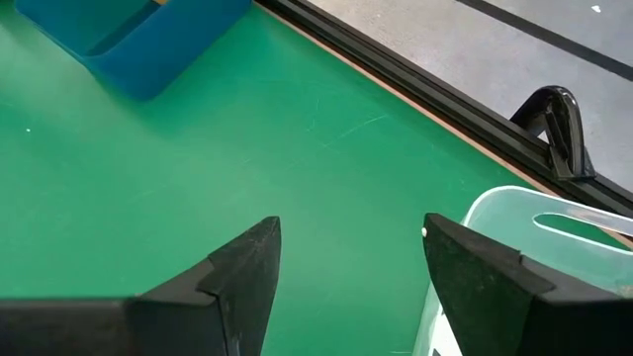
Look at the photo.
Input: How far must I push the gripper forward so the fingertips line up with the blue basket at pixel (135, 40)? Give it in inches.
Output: 7.5 in
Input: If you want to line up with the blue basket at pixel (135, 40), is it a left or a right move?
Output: left
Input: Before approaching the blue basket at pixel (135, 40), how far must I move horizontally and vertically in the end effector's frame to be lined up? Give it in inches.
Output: left 6.3 in, up 2.7 in
